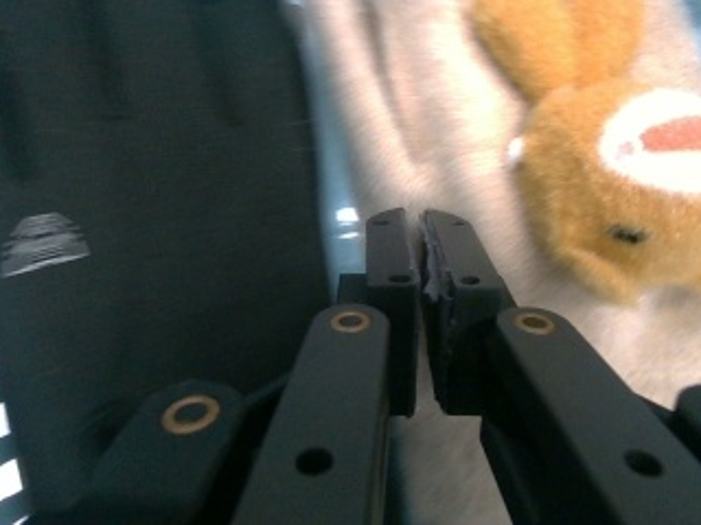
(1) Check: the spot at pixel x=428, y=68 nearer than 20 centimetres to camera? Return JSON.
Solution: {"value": true}
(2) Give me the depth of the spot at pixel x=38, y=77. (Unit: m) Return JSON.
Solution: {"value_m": 0.121}
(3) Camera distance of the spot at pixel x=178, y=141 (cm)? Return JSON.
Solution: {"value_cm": 12.0}
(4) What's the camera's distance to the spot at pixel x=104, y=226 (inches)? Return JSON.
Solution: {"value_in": 4.7}
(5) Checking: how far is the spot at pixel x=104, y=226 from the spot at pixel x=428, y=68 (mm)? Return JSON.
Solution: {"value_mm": 87}
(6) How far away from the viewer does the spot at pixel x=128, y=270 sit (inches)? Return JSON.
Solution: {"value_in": 4.7}
